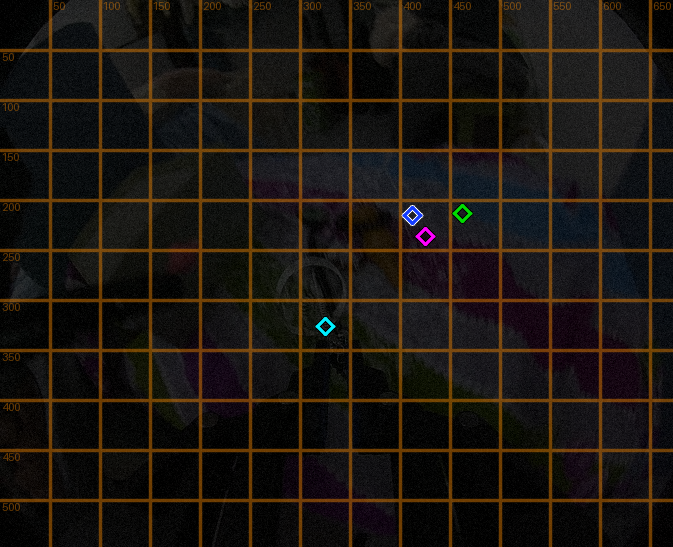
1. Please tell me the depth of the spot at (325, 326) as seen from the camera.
19.9 cm
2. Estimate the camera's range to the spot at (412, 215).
24.8 cm
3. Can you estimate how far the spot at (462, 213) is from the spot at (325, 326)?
15.8 cm
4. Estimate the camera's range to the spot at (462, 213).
21.1 cm
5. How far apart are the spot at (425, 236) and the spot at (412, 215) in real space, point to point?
2.9 cm
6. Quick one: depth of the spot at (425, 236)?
23.3 cm
